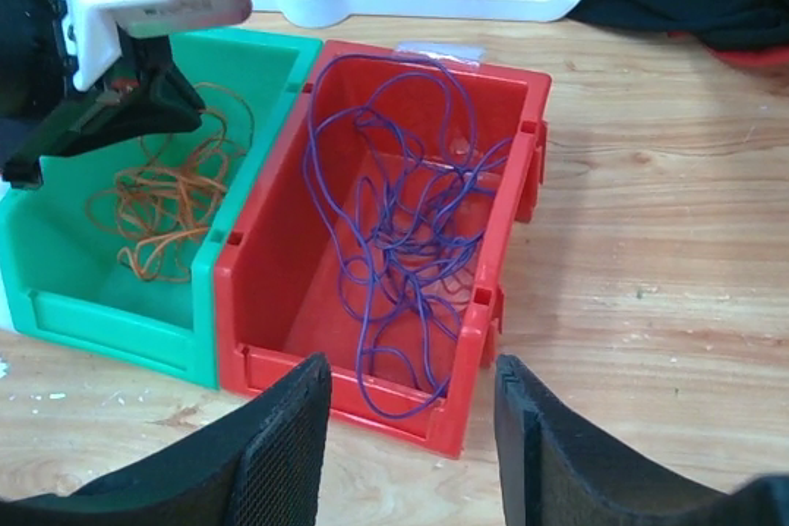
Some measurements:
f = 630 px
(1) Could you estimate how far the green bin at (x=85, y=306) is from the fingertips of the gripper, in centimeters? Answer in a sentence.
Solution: Distance from the claw tips to the green bin at (x=85, y=306) is estimated at 23.4 centimeters.
